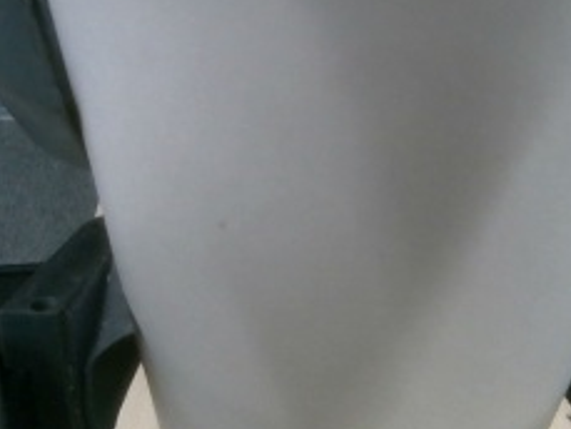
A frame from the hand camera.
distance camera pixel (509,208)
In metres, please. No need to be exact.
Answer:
Approximately 0.05 metres.
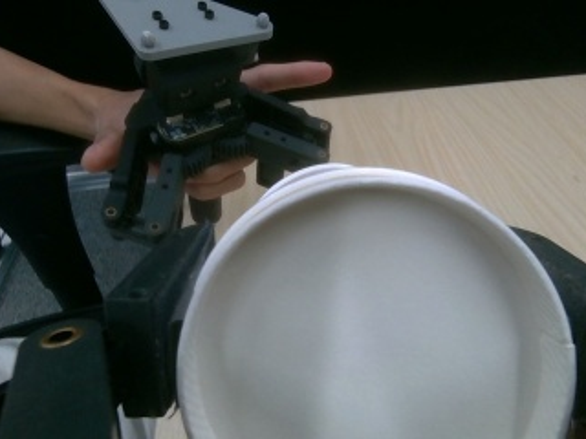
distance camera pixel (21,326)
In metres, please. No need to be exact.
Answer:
Approximately 0.50 metres.
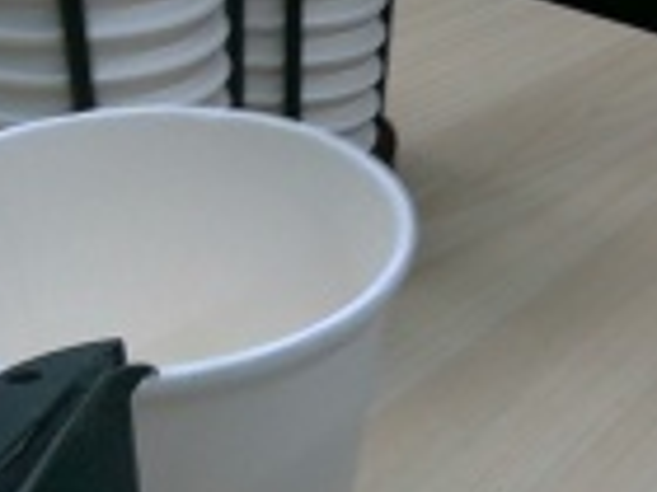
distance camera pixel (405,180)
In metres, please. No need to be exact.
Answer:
Approximately 0.41 metres.
